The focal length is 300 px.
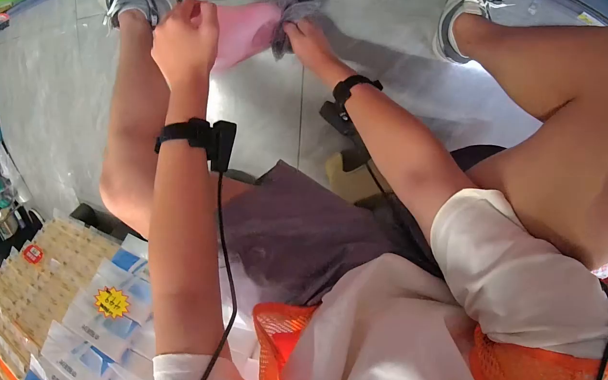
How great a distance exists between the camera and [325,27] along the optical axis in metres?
0.56

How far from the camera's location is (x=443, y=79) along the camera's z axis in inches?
22.75

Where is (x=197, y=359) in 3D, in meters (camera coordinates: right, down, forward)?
(-0.099, 0.165, 0.238)

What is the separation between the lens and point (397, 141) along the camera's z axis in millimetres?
375

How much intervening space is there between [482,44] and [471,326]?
375mm

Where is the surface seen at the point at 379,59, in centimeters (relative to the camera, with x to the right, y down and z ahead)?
(16.5, -27.7, 58.1)

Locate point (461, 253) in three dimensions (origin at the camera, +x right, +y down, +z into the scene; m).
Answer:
(0.146, 0.062, 0.245)

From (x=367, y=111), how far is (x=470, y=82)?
0.35m

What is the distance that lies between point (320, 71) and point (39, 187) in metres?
1.76

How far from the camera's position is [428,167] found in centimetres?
33.5

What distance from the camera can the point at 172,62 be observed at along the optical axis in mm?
327

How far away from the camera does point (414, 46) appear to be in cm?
55.1

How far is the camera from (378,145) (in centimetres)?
40.8

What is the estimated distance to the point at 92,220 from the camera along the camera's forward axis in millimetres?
995

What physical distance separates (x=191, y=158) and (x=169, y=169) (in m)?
0.03

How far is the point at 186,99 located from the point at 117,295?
73.3 cm

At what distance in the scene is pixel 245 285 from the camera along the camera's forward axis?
1.446 ft
